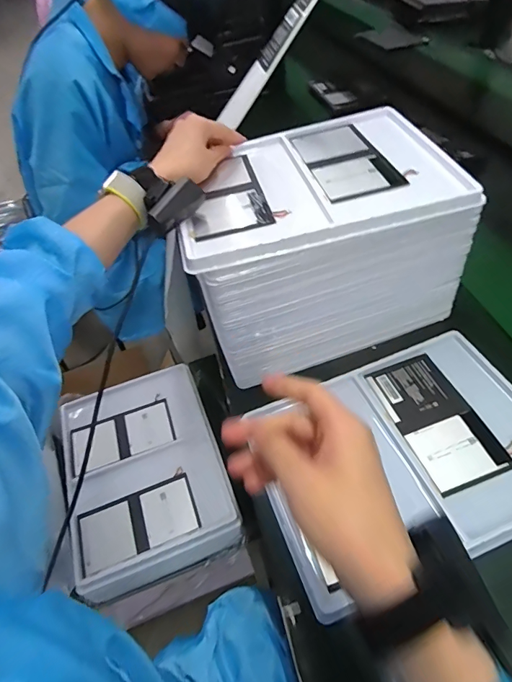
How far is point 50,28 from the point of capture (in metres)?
0.70

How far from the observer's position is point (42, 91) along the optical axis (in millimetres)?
674

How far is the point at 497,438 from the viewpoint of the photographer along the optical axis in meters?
0.48

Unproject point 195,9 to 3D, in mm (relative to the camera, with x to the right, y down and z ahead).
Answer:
(-103, -568, 719)

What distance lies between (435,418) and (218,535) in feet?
1.13

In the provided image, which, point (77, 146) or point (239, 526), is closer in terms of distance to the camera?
point (239, 526)

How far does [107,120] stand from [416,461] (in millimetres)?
717

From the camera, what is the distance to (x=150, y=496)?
2.108 ft

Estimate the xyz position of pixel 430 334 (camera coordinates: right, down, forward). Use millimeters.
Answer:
(245, -10, 590)

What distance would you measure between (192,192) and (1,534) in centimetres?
35.9

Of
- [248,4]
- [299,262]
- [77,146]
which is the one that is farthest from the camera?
[248,4]

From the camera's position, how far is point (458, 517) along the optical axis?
1.406 feet

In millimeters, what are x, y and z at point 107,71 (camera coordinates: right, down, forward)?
(-253, -460, 717)

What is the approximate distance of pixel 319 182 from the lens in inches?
19.64

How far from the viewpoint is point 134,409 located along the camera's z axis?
0.74 metres

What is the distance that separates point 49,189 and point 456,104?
1268 millimetres

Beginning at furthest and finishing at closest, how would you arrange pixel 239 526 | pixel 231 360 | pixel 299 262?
pixel 239 526
pixel 231 360
pixel 299 262

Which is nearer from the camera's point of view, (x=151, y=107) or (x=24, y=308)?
(x=24, y=308)

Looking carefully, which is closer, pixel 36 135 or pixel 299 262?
pixel 299 262

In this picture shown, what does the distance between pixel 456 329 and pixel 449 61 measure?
1181 mm

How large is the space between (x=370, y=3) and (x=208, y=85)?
0.98m

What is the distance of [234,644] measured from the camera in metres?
0.48

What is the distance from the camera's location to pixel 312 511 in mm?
225
